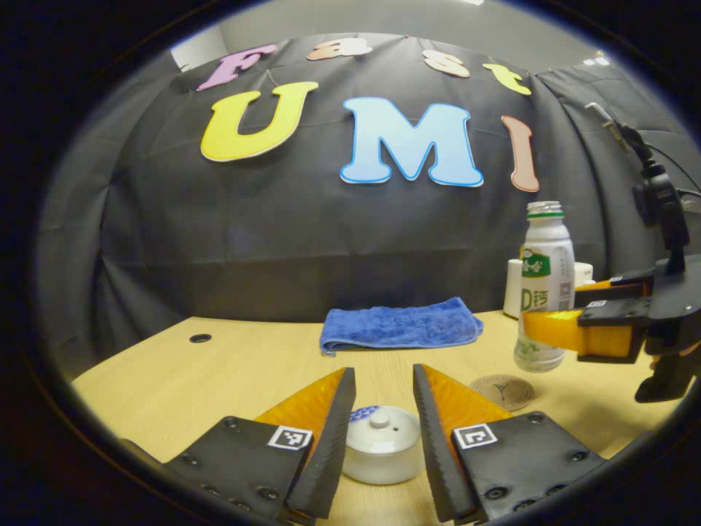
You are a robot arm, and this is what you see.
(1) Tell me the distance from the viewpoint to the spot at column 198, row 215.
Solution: 54.0 centimetres
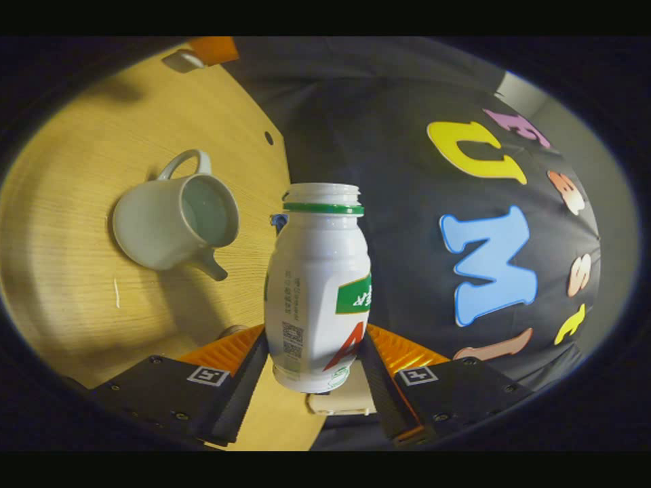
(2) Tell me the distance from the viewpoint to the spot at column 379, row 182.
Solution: 48.2 centimetres
